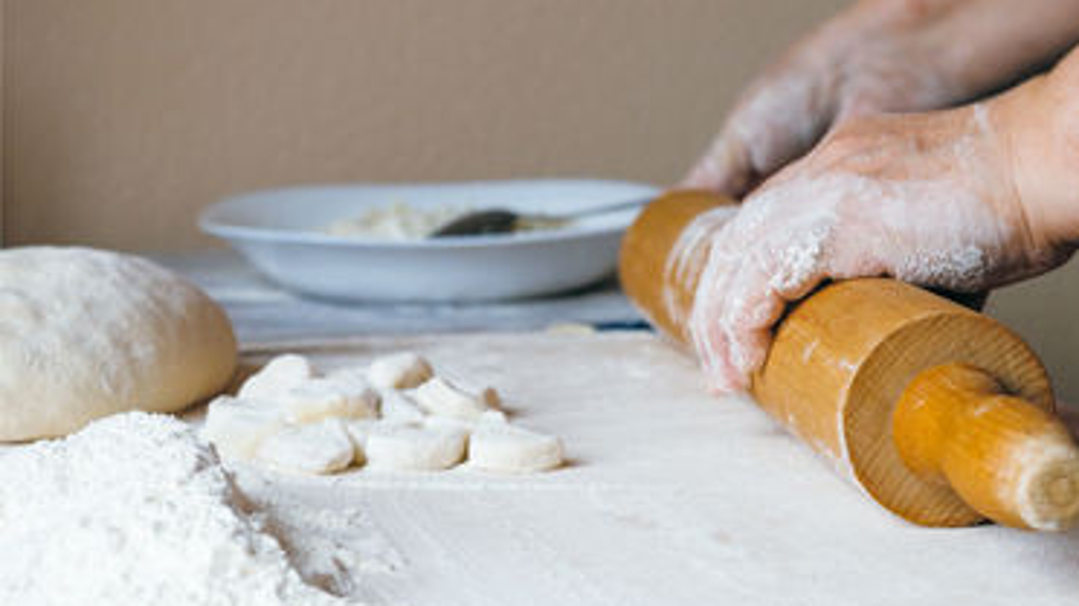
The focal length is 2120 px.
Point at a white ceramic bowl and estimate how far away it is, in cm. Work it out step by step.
Pixel: (427, 262)
Endpoints: (213, 233), (619, 239)
Size in pixels = √((619 − 213)² + (239 − 233)²) = 406 px
Actual size ≈ 23.7 cm
Depth = focal length × actual size / size in pixels = 2120 × 23.7 / 406 = 123.8 cm
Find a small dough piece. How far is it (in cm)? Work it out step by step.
Pixel: (413, 447)
Endpoints: (364, 447), (465, 445)
Size in pixels = √((465 − 364)² + (447 − 445)²) = 101 px
Actual size ≈ 4.0 cm
Depth = focal length × actual size / size in pixels = 2120 × 4.0 / 101 = 84.0 cm
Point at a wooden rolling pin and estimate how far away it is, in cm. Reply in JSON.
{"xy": [889, 384], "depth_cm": 77.1}
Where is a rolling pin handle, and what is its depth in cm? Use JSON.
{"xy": [993, 450], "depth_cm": 69.5}
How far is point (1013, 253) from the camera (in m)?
0.828
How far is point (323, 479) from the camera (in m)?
0.836
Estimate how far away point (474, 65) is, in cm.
170.2
